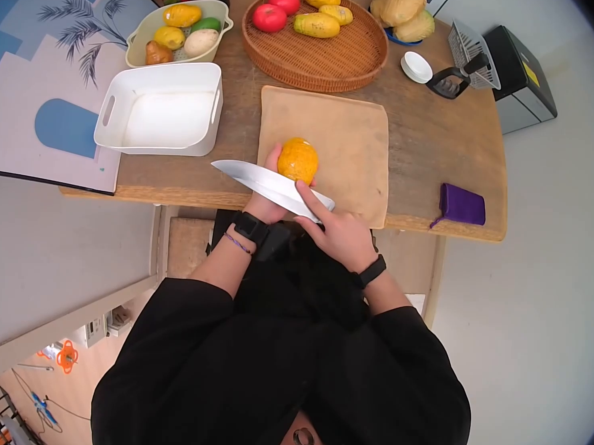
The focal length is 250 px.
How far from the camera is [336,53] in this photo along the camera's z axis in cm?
48.9

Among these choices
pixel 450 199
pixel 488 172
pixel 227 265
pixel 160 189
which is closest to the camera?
pixel 227 265

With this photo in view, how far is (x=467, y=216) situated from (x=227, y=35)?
73.7 centimetres

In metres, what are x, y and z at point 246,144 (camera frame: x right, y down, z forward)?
(-0.097, -0.155, 0.460)

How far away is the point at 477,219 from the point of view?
0.51 m

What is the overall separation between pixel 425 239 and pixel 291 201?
4.296 ft

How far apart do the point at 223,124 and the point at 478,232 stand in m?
0.70

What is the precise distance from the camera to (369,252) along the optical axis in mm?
389

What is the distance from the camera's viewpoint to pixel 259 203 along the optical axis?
38.3 centimetres

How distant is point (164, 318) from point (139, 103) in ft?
1.50

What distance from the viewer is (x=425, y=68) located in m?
0.49

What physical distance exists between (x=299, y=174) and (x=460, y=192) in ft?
1.37

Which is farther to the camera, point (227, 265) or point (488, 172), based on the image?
point (488, 172)

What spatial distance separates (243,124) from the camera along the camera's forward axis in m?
0.46

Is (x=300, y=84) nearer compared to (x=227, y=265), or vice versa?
(x=227, y=265)

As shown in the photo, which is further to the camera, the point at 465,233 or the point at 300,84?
the point at 465,233

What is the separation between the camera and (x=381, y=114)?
1.571 feet

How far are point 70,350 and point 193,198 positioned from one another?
0.92 m

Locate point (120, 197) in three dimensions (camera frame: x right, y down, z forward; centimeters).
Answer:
(-37.7, -6.0, 42.7)

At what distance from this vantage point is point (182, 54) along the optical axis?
0.45 metres

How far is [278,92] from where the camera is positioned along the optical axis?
1.487ft

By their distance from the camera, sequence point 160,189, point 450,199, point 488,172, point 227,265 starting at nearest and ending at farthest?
1. point 227,265
2. point 160,189
3. point 450,199
4. point 488,172

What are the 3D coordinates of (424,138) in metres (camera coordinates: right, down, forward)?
(0.319, -0.209, 0.525)
